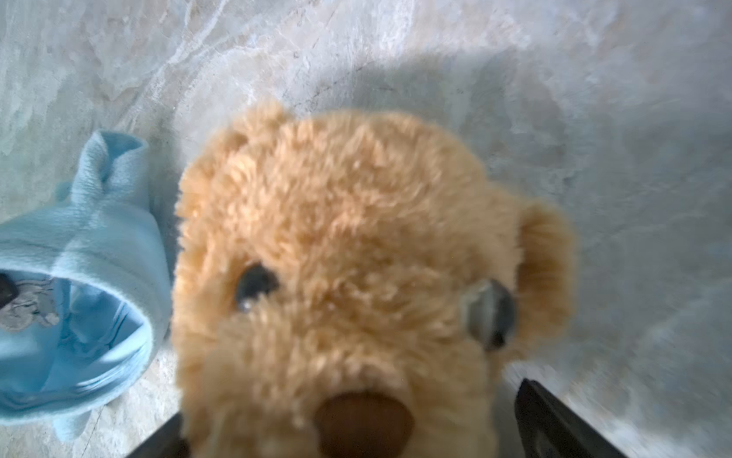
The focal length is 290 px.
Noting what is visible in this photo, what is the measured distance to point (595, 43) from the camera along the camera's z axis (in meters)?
0.118

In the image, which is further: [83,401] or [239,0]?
[239,0]

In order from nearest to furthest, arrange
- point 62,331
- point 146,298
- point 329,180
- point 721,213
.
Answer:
point 329,180 → point 721,213 → point 146,298 → point 62,331

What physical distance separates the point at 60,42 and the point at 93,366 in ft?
1.046

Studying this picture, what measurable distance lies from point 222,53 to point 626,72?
22.9 cm

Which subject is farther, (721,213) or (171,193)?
(171,193)

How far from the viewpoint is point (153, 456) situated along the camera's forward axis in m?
0.066

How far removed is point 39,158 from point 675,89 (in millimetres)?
499

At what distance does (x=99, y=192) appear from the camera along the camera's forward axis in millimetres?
177

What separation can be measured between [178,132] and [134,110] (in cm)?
6.4

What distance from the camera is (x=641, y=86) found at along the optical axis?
4.37 inches

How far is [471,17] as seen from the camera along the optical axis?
139 mm

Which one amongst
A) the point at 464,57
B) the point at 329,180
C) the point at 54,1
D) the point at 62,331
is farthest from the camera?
the point at 54,1

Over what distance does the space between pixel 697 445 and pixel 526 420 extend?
6.9 cm

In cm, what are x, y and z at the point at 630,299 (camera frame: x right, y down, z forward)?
(9.9, 2.5, 10.9)

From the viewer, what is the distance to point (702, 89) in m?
0.104

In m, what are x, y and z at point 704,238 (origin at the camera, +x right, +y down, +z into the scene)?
(0.119, 0.003, 0.101)

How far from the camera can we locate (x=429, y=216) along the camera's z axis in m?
0.068

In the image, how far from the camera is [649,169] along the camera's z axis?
4.28 inches

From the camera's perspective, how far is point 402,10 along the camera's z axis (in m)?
0.153

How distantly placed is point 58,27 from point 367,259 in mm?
454

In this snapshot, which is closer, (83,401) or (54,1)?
(83,401)

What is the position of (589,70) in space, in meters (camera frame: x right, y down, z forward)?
(0.091, -0.061, 0.118)
